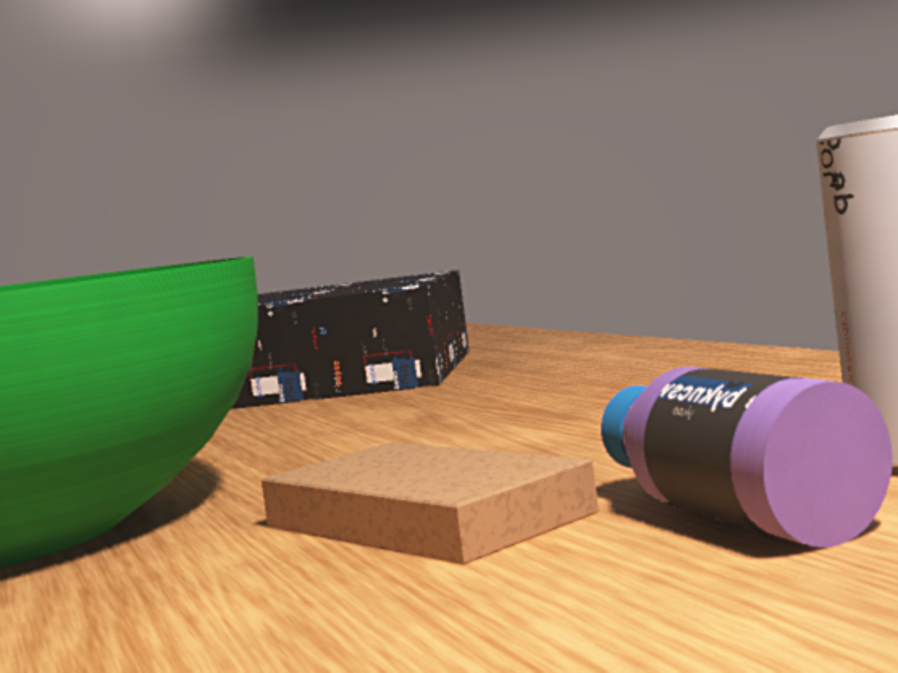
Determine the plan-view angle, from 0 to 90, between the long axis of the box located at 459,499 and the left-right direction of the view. About 49 deg.
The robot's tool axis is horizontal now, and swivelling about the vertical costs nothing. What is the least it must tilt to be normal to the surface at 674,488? About 26 deg.
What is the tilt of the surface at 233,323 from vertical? About 7 deg.
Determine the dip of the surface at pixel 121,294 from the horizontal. About 89 deg.
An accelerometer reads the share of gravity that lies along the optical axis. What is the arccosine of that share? About 85 deg.
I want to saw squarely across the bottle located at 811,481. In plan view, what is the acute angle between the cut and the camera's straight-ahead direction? About 66 deg.
